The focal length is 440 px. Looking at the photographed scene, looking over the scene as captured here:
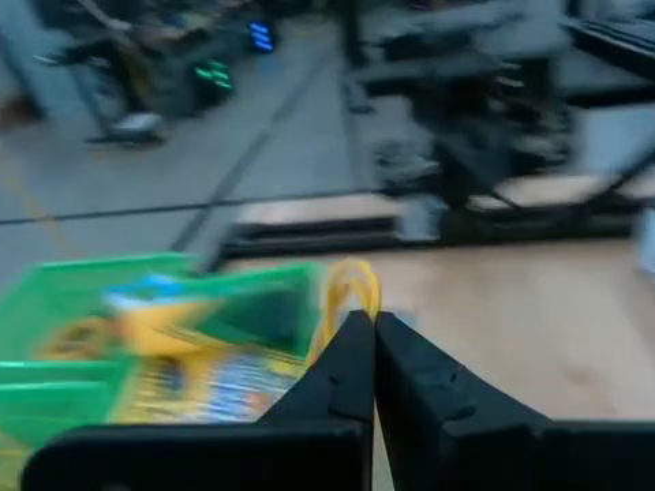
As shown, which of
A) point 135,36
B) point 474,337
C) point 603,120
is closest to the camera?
point 474,337

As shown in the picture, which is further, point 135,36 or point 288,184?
point 135,36

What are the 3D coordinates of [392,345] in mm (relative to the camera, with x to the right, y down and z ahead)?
(12, 19, 84)

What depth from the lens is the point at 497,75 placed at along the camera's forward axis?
0.383 meters

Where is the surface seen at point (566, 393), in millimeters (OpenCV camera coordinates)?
(224, 139, 408)

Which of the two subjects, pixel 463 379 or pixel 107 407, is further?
pixel 107 407

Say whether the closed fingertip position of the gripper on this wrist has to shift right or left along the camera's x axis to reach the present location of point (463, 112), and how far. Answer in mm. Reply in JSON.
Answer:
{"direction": "right", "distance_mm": 113}

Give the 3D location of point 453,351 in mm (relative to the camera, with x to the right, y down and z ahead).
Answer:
(137, 115, 478)

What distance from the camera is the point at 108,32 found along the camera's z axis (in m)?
3.815

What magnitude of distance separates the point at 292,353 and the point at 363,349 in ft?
0.528

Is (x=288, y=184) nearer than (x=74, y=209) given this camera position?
Yes

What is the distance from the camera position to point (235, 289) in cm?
24.1

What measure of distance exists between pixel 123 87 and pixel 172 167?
1.264 m

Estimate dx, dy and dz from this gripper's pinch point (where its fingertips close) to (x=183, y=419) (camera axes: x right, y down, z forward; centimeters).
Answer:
(-8.4, 6.8, 11.4)

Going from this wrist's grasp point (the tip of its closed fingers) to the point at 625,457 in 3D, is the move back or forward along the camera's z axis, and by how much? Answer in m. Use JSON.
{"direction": "back", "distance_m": 0.075}

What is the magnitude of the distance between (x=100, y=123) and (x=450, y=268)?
439.4 centimetres

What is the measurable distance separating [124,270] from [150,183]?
10.510 ft

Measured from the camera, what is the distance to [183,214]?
279.2cm

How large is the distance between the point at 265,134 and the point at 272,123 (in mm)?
213

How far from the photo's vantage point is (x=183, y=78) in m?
4.374

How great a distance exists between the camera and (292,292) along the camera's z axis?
0.234 m

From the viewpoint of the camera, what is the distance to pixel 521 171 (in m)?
0.389

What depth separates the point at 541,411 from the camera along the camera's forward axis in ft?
1.311

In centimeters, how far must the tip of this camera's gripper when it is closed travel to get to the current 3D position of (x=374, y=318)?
0.9

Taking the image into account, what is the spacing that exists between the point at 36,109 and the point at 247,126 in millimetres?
2949

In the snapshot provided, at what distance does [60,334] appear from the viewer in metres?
0.351

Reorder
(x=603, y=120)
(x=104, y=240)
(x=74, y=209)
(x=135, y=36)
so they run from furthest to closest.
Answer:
(x=135, y=36)
(x=74, y=209)
(x=104, y=240)
(x=603, y=120)
